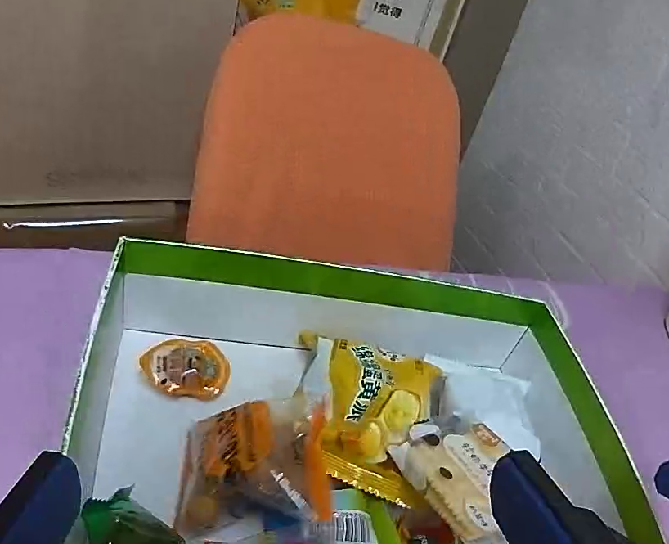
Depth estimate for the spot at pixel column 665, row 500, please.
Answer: 29 cm.
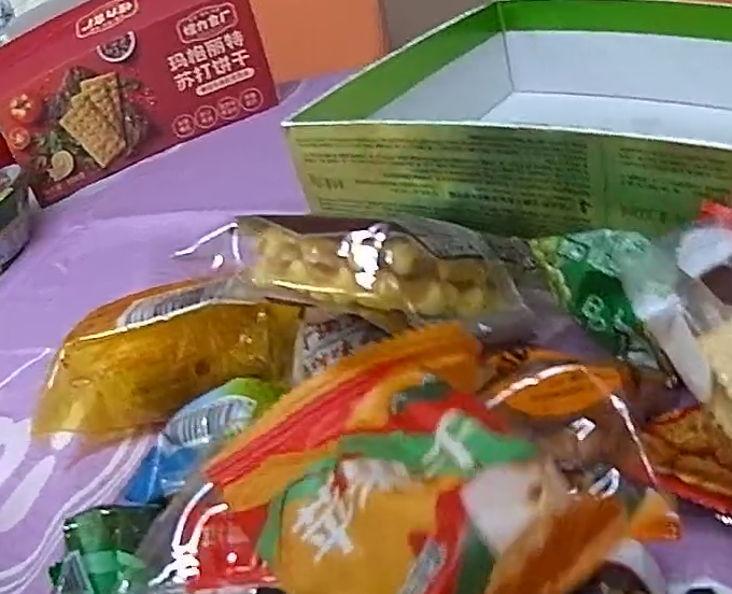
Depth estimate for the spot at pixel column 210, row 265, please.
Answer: 20 cm.
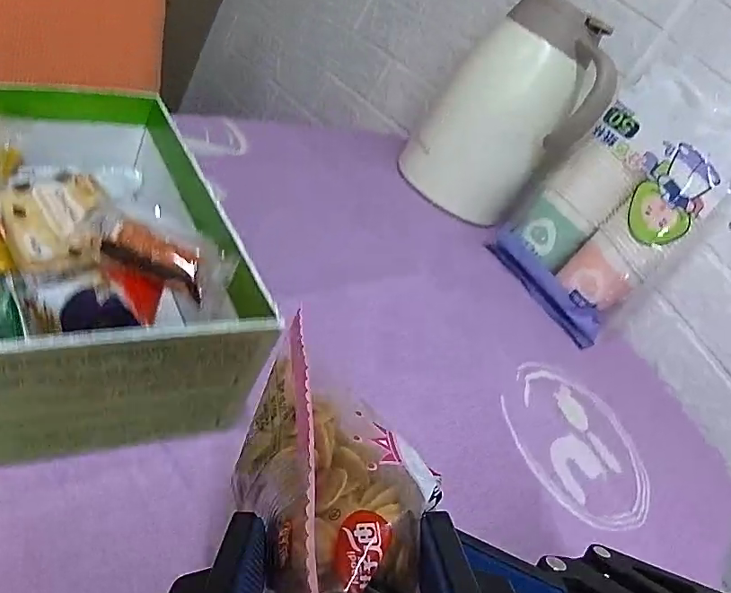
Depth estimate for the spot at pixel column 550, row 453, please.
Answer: 34 cm.
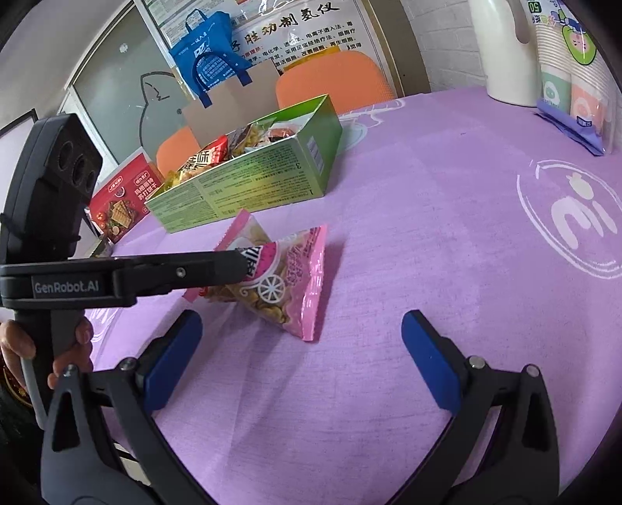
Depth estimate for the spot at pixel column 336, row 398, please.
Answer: 10 cm.
